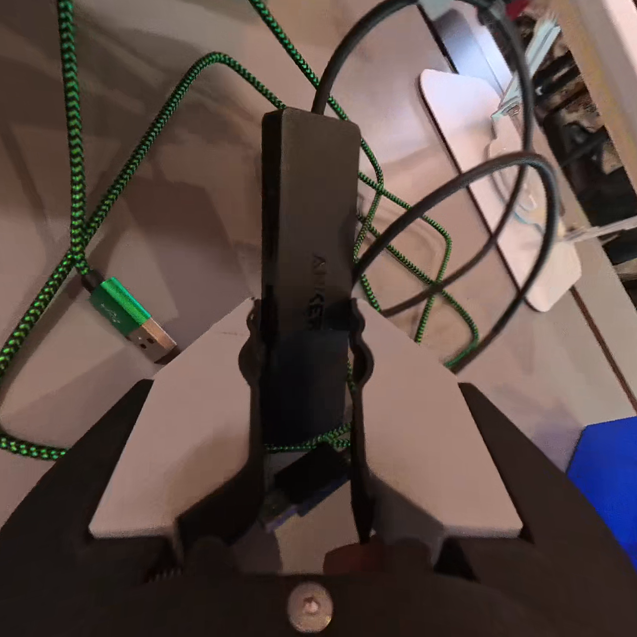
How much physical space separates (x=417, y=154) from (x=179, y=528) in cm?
29.3

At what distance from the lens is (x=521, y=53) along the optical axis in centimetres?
13.7

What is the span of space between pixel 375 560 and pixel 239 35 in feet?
0.859

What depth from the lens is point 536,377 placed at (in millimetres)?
295

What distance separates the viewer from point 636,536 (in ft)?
0.642

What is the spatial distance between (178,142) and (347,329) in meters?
0.108

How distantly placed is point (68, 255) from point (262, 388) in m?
0.074

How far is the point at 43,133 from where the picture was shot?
0.438 feet

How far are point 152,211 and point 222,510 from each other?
12.1cm

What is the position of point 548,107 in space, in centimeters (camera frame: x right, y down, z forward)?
(183.4, -167.4, 328.9)

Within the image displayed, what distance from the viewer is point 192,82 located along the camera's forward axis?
0.599 feet

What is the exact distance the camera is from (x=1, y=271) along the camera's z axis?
0.113 metres

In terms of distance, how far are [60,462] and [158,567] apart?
0.029 m

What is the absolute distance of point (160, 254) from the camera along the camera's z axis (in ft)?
0.476

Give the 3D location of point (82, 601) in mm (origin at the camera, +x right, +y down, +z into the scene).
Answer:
(-32, 39, 50)

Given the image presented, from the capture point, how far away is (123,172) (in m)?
0.140

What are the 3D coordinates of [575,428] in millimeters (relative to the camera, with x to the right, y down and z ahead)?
(200, 87, 306)

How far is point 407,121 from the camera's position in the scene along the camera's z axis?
0.299 m
